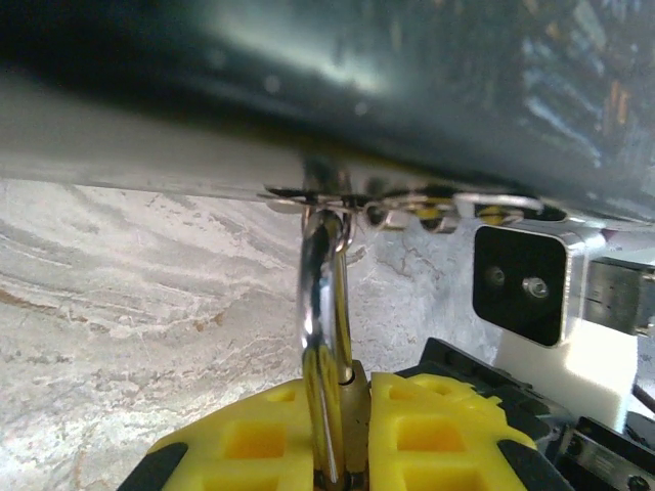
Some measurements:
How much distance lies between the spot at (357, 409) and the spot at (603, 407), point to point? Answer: Approximately 4.5 in.
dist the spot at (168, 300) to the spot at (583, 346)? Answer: Approximately 5.6 in.
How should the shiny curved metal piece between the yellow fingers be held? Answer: Firmly, without twisting it.
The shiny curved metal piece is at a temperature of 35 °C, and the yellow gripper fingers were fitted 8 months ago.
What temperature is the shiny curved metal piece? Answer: The shiny curved metal piece is at 35 °C.
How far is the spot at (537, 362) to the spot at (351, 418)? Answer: Approximately 4.3 in.
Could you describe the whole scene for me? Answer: Yellow gripper fingers hold a shiny curved metal piece just beneath a large, glossy, reflective surface. A small silver device with a black face sits on a white mount at the right. Behind everything is a pale grey, marble-like surface with streaks.
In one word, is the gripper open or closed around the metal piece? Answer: Closed
